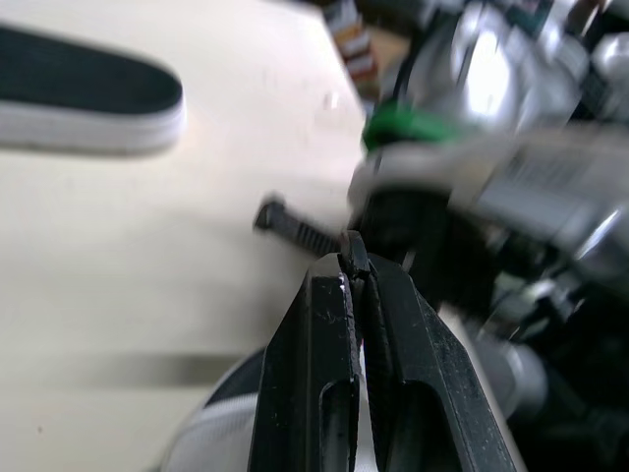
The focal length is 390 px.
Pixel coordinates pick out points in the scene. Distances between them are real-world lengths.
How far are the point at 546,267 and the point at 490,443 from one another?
76 mm

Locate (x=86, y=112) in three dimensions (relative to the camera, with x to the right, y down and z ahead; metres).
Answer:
(-0.126, -0.067, 0.210)

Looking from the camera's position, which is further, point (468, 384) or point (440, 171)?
point (440, 171)

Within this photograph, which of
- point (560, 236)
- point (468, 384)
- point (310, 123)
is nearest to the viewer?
point (468, 384)

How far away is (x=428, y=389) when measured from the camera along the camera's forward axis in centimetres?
5.8

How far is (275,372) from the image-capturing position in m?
0.06

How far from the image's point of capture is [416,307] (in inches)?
2.76

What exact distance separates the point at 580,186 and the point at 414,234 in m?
0.05

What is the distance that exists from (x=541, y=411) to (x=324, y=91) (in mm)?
371

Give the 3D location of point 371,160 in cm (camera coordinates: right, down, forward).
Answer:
(2.3, -3.0, 15.5)

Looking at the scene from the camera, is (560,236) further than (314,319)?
Yes

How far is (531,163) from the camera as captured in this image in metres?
0.10

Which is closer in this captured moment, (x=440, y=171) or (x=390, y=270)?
(x=390, y=270)

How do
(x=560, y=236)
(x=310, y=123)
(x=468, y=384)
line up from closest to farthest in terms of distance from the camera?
(x=468, y=384), (x=560, y=236), (x=310, y=123)

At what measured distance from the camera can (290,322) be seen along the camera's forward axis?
72 millimetres

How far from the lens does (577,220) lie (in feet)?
0.32

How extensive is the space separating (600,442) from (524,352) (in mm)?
87

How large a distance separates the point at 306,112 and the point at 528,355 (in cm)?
31.5

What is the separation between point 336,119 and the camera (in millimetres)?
364

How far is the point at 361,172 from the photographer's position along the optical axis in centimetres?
16.1

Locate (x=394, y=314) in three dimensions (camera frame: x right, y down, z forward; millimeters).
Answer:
(14, 14, 68)

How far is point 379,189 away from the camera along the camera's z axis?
0.477ft

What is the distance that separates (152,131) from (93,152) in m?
0.04
